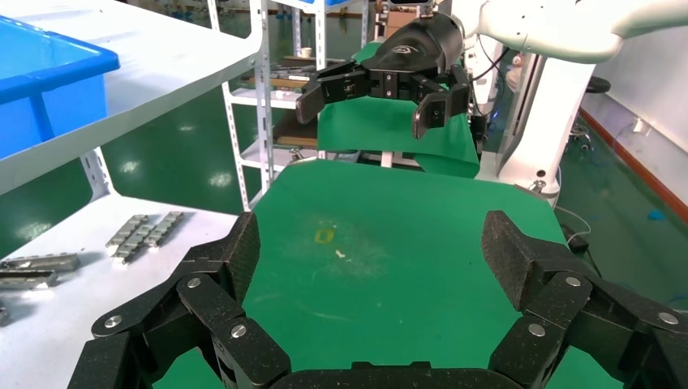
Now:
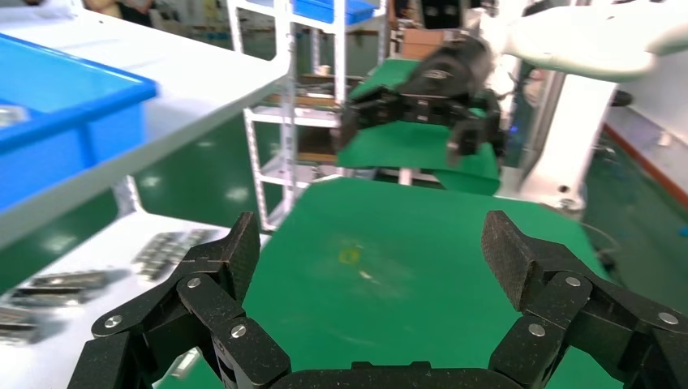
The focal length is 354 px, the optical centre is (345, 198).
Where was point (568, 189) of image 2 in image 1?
[545, 173]
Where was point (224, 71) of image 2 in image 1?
[196, 48]
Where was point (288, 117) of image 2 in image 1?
[263, 97]
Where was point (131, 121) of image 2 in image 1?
[91, 94]
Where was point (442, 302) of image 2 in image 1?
[415, 280]
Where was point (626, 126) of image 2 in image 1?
[603, 113]
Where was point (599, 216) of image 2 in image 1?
[575, 200]
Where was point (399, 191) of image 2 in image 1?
[379, 173]
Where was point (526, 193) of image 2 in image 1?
[505, 177]
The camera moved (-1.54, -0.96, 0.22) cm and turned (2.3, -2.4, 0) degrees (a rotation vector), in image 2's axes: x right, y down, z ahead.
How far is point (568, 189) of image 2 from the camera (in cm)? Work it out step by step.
Match in image 1: (545, 173)
Lens distortion: small
Corrected for the turn = (545, 173) rotated by (-2.3, 2.4, 0) degrees = (565, 187)
Disparity in x = 565 - 568 = -3 px, too small to triangulate
Depth ≈ 179.2 cm
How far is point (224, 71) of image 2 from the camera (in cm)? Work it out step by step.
Match in image 1: (196, 48)
Lens distortion: small
Corrected for the turn = (196, 48) rotated by (-2.3, 2.4, 0) degrees = (215, 67)
Disparity in x = 215 - 224 = -9 px, too small to triangulate
Depth ≈ 59.4 cm
